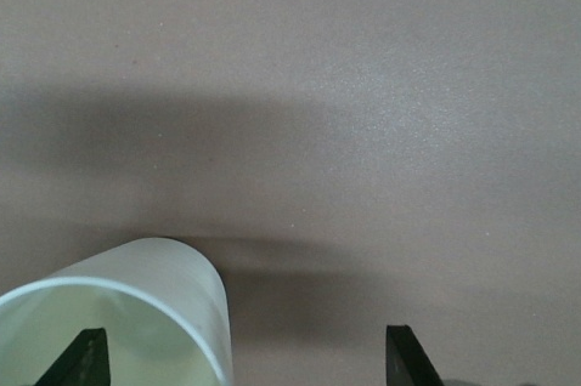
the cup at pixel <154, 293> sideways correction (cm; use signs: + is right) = -2.0
